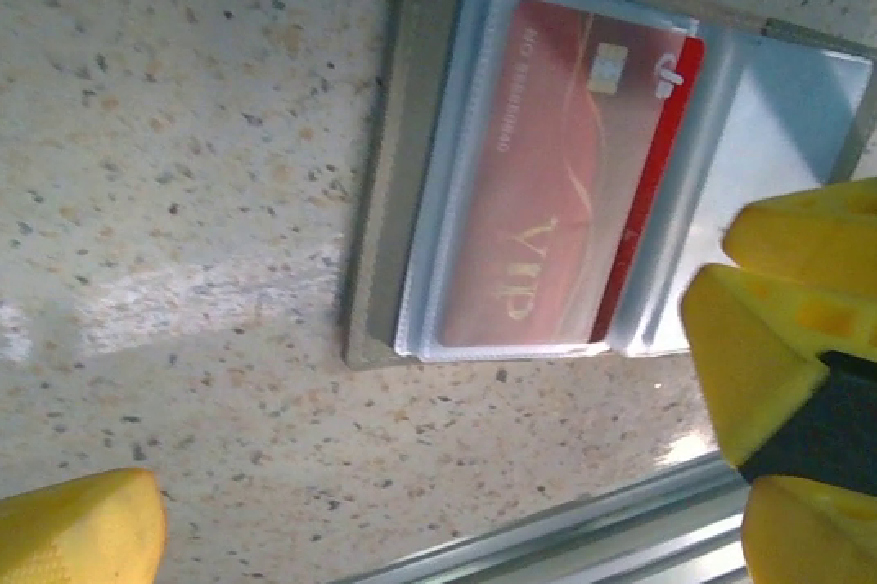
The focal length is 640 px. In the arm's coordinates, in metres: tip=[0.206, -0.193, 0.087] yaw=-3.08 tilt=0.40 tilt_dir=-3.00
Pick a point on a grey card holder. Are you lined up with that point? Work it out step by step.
Grey card holder: pixel (789, 98)
Where the gripper would land: (330, 289)
Gap right in the image ~ 0.130 m
Gap up in the image ~ 0.039 m
Image right, in the arm's axes = (cos(yaw), sin(yaw)) = (cos(-3.08), sin(-3.08)) = (-0.998, -0.062)
Image up, in the arm's axes = (-sin(yaw), cos(yaw)) = (0.062, -0.998)
Move = gap right * image right + gap up * image up = 0.130 * (-0.998, -0.062) + 0.039 * (0.062, -0.998) = (-0.127, -0.047) m
New position = tip + move = (0.206, -0.193) + (-0.127, -0.047) = (0.079, -0.240) m
Distance to move = sqrt((-0.127)**2 + (-0.047)**2) = 0.135 m
Lined up (within 0.02 m)? 0.135 >= 0.02, so no
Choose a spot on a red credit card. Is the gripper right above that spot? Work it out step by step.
Red credit card: pixel (593, 87)
Where the gripper would land: (330, 289)
Gap right in the image ~ 0.063 m
Gap up in the image ~ 0.046 m
Image right, in the arm's axes = (cos(yaw), sin(yaw)) = (cos(-3.08), sin(-3.08)) = (-0.998, -0.062)
Image up, in the arm's axes = (-sin(yaw), cos(yaw)) = (0.062, -0.998)
Move = gap right * image right + gap up * image up = 0.063 * (-0.998, -0.062) + 0.046 * (0.062, -0.998) = (-0.060, -0.050) m
New position = tip + move = (0.206, -0.193) + (-0.060, -0.050) = (0.146, -0.243) m
Distance to move = sqrt((-0.060)**2 + (-0.050)**2) = 0.078 m
Lined up (within 0.02 m)? 0.078 >= 0.02, so no
